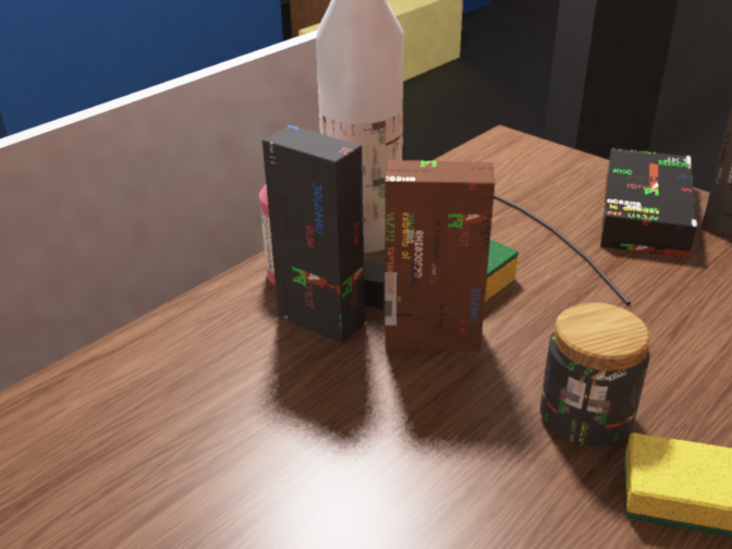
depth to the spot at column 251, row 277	34.3 inches
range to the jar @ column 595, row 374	24.4 inches
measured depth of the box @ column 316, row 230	28.3 inches
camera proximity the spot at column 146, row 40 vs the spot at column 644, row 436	the spot at column 644, row 436
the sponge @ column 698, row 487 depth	23.2 inches
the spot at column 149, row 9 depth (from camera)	69.2 inches
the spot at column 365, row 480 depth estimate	25.0 inches
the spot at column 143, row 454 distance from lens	26.0 inches
